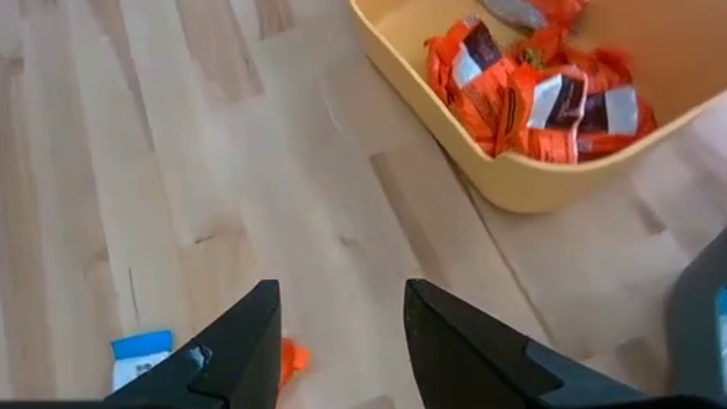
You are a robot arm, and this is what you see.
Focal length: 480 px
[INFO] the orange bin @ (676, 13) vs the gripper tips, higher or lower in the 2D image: higher
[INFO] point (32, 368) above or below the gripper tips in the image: below
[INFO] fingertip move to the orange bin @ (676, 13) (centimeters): right 18, up 7, forward 17
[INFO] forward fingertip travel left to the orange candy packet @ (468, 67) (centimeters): 18
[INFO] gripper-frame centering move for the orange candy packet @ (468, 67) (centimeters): right 8, up 5
